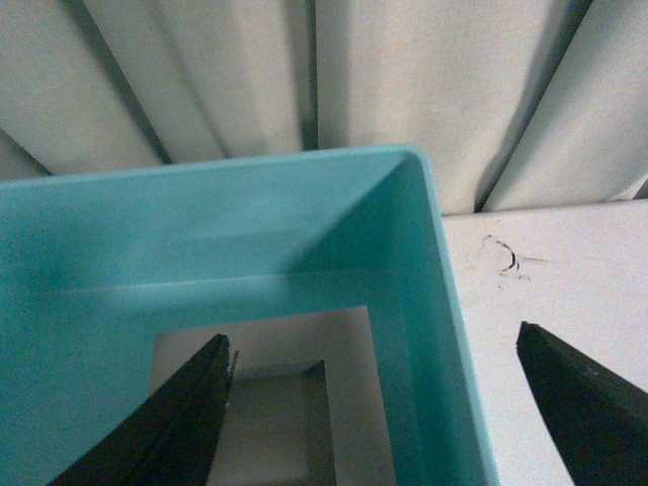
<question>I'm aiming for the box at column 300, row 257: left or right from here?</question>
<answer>It's left for the box at column 300, row 257.</answer>
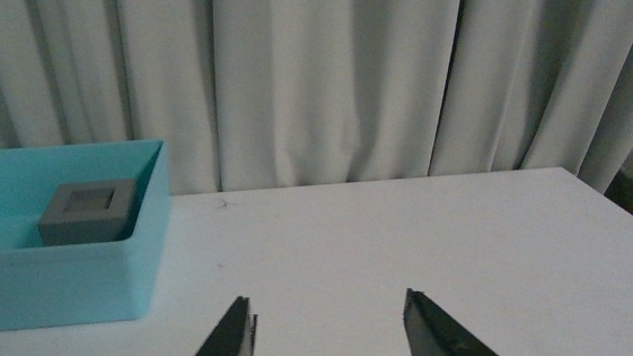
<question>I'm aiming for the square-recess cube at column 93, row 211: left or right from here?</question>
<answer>It's left for the square-recess cube at column 93, row 211.</answer>
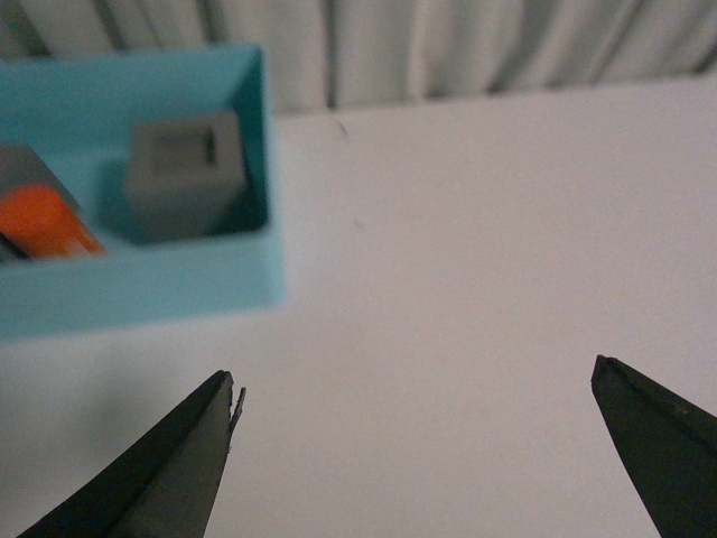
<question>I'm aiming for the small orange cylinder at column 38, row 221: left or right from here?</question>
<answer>It's left for the small orange cylinder at column 38, row 221.</answer>
